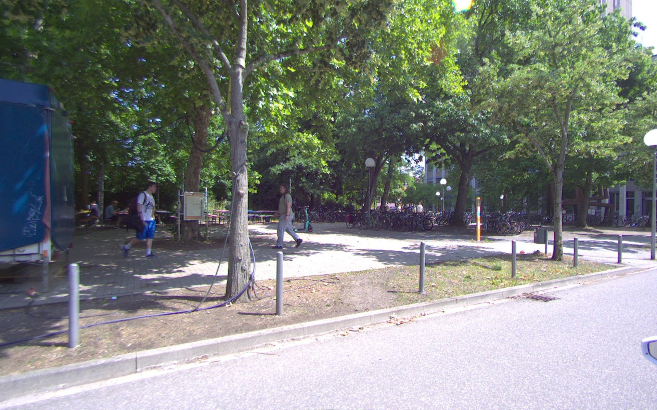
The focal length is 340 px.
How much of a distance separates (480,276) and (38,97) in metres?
8.24

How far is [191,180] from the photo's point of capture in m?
11.3

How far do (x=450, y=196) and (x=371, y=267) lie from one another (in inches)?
2544

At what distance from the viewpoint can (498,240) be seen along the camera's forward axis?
13.7 m

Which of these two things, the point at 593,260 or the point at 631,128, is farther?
the point at 631,128

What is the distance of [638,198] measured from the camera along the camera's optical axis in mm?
48874

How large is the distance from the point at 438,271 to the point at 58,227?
23.6 ft

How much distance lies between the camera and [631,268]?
8.99 metres

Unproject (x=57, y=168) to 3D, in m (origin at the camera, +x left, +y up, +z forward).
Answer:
(4.72, 0.65, 5.81)

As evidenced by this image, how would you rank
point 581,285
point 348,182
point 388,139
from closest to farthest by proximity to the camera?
point 581,285
point 388,139
point 348,182

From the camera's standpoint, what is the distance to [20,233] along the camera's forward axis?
4.88 meters

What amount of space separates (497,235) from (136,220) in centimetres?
1530

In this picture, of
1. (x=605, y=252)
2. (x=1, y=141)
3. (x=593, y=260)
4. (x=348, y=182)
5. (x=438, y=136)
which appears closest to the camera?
(x=1, y=141)

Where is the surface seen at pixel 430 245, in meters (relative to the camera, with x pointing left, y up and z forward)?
(-3.41, -1.25, 11.57)

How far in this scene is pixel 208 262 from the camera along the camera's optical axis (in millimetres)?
7647

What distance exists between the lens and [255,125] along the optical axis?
6.95 m

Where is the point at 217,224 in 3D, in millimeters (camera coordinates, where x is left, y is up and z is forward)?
(6423, -961, 19106)

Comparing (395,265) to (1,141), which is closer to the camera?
(1,141)

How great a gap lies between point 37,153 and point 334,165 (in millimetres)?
23717

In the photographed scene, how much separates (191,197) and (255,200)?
19652 mm

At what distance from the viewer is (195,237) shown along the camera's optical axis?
11.3 m

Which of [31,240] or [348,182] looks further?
[348,182]

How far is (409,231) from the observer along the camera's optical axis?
17.8 m
